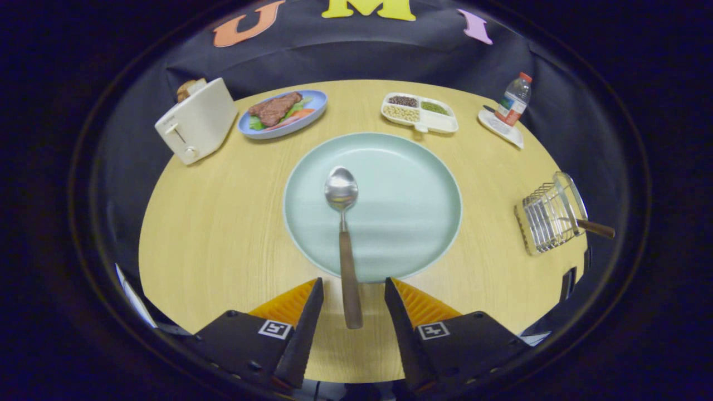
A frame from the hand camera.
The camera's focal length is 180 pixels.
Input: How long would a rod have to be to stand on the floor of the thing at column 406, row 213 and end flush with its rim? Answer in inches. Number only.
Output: 0.8
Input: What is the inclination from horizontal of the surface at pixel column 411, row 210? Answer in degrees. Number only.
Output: 3
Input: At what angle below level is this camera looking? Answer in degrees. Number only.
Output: 62
